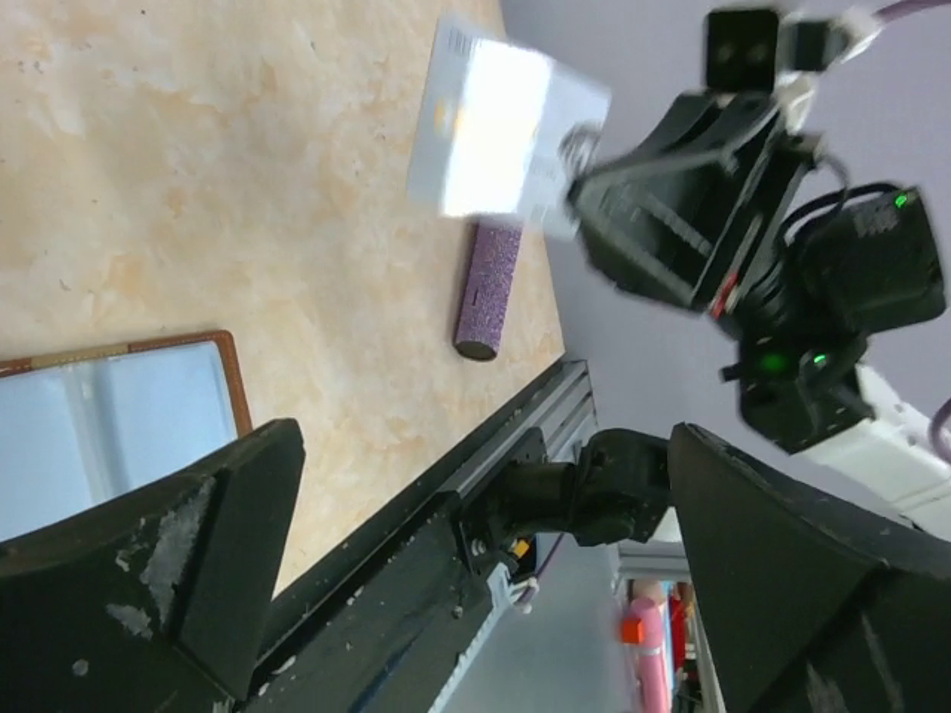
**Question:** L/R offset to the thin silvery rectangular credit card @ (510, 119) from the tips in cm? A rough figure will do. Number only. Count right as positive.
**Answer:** +1

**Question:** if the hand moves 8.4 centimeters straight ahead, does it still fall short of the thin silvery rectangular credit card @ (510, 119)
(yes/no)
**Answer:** yes

